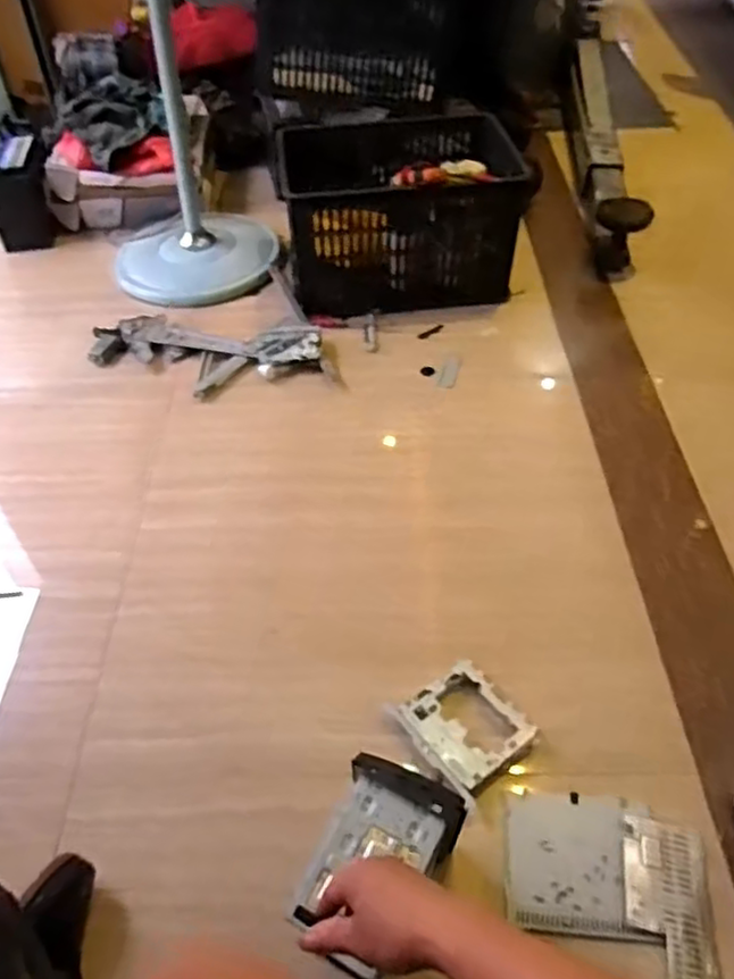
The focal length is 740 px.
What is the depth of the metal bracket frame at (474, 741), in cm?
99.8
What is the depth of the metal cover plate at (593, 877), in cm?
89.0
